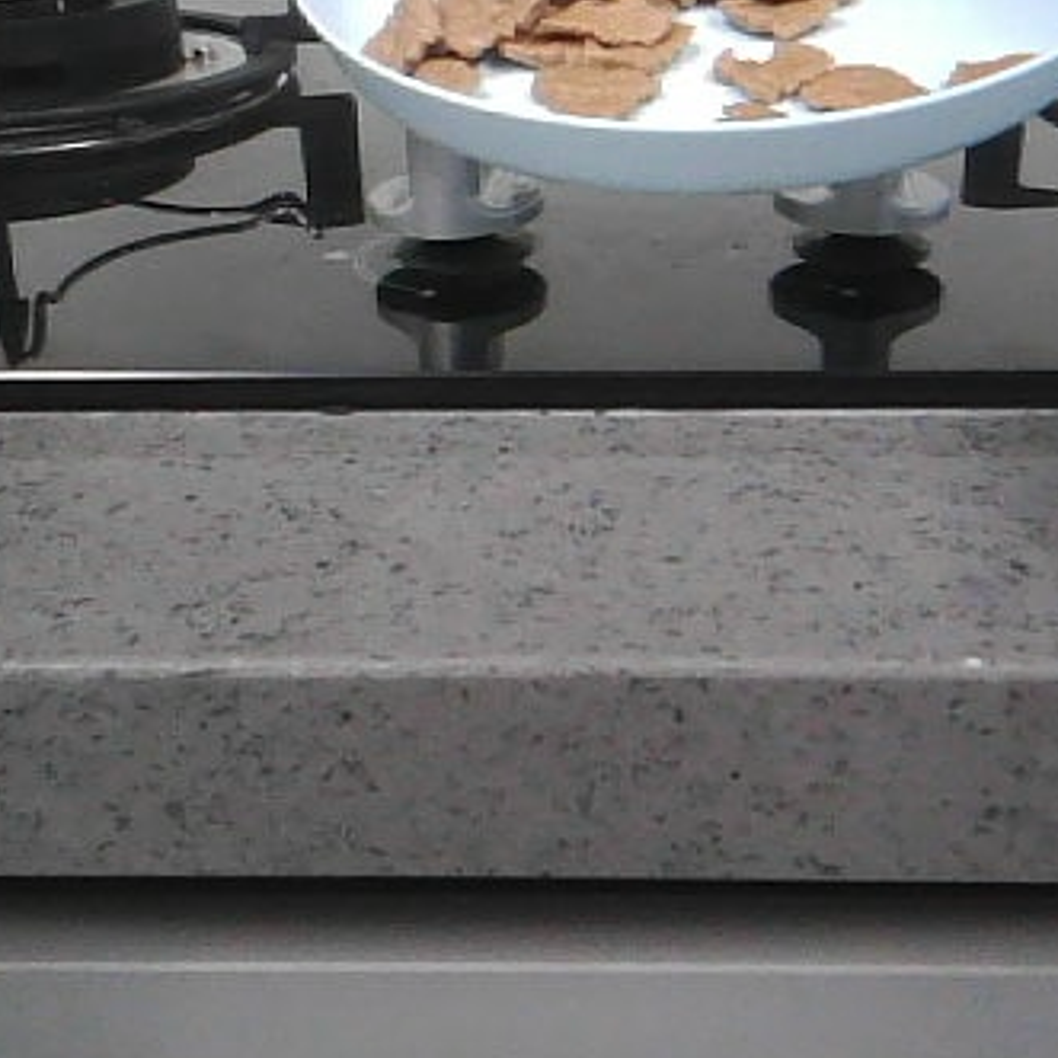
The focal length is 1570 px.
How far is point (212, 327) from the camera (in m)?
0.856
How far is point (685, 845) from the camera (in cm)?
24.5
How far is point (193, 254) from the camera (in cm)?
84.4
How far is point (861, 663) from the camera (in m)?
0.232
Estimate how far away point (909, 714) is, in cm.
23.6
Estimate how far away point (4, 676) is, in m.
0.237
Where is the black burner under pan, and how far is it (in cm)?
(107, 23), 49.3 cm
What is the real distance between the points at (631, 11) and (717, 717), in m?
0.159
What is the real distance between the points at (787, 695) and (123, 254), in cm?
68.8
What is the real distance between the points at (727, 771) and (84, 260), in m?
0.695
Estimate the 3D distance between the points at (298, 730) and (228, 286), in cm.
64.4
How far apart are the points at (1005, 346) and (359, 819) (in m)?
0.663
